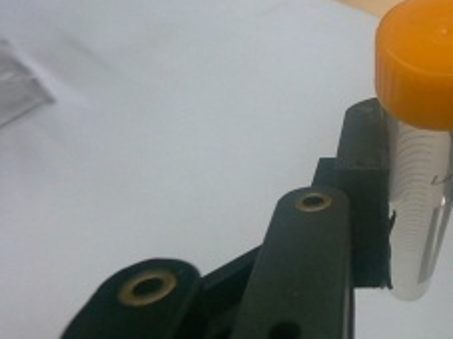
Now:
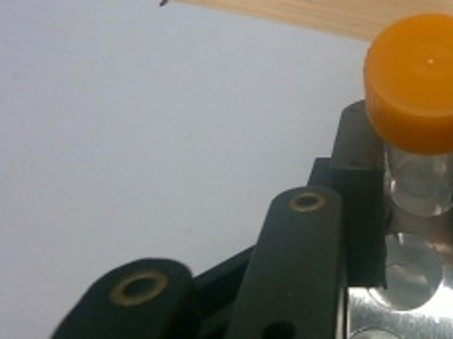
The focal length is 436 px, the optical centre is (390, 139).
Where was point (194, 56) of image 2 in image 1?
hidden
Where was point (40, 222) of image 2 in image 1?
hidden
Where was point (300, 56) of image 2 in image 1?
out of view
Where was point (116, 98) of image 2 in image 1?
hidden
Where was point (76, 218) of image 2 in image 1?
hidden
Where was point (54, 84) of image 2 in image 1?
[363, 78]
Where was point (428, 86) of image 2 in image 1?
moved
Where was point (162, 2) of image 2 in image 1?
hidden
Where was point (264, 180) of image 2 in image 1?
out of view
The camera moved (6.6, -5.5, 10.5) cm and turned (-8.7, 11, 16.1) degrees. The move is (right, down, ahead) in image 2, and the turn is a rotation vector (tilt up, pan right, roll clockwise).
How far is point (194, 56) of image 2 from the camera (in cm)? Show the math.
In image 1: hidden, so can't triangulate
Estimated depth ~ 23.0 cm
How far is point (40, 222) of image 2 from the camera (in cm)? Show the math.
In image 1: hidden, so can't triangulate
Estimated depth ~ 18.3 cm
